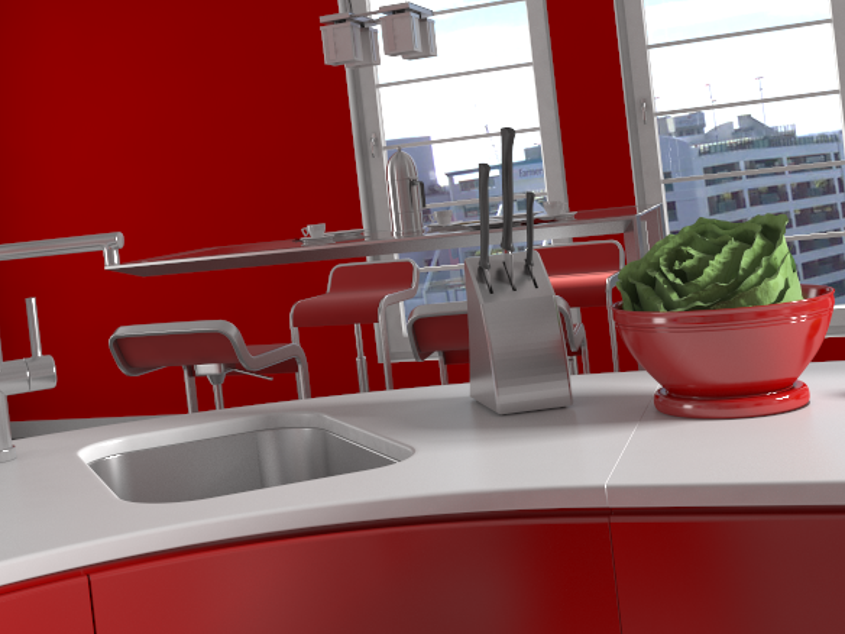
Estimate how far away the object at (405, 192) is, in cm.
420.8
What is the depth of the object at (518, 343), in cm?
154.0
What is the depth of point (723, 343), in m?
1.328
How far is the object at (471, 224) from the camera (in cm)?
412.1
